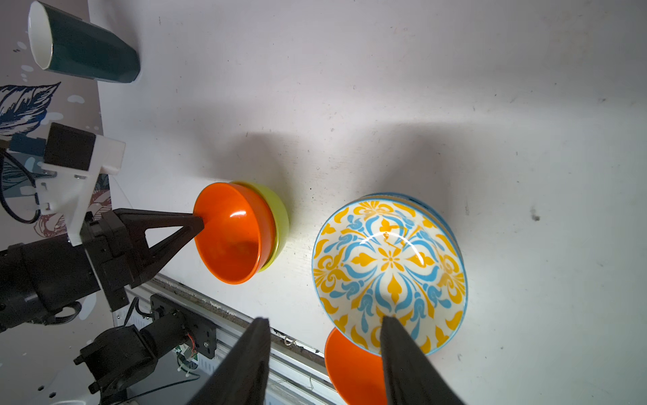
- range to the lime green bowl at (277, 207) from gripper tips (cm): 19.7
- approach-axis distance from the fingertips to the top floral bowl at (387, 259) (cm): 11.0
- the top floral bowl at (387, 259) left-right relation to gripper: right
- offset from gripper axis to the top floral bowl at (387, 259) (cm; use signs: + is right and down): (6.0, 5.7)
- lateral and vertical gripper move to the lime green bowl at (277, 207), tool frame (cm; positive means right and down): (-5.9, 4.4)
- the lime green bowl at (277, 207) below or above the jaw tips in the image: above
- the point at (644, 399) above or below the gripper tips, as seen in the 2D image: below
